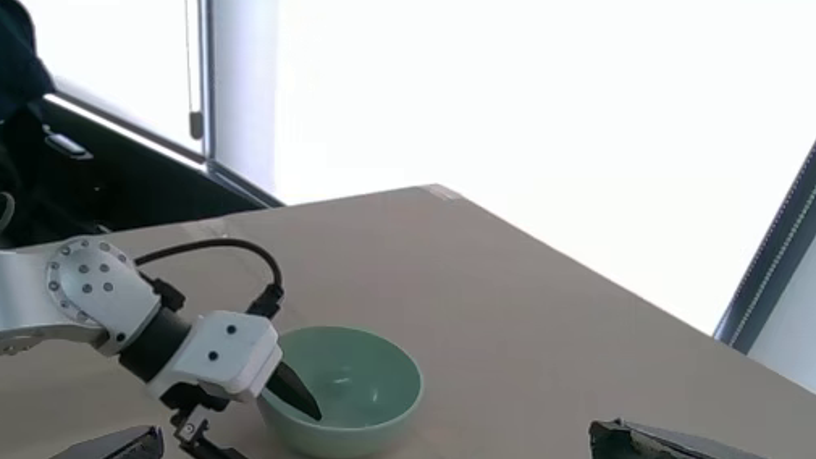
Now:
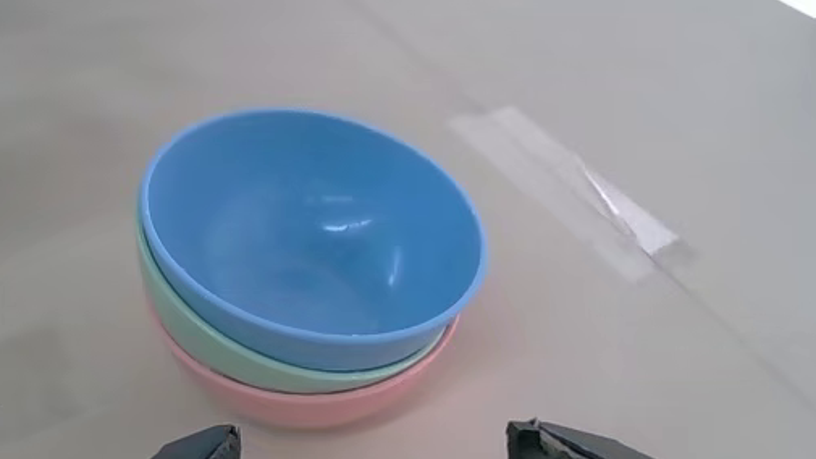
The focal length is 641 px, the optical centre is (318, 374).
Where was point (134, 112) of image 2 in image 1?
out of view
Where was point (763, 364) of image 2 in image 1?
out of view
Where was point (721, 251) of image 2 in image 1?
out of view
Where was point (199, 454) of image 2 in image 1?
on the gripper
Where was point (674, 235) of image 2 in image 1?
out of view
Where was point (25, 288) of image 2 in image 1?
out of view
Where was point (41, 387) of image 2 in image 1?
out of view
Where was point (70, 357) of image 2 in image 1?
out of view
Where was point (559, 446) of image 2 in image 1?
on the gripper
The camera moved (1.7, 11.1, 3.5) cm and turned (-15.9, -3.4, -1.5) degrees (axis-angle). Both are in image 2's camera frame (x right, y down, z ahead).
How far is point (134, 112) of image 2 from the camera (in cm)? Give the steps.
In image 1: out of view, so can't triangulate
Depth by eye ≈ 41.1 cm
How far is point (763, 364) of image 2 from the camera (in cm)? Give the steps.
In image 1: out of view, so can't triangulate
Depth by eye ≈ 33.6 cm
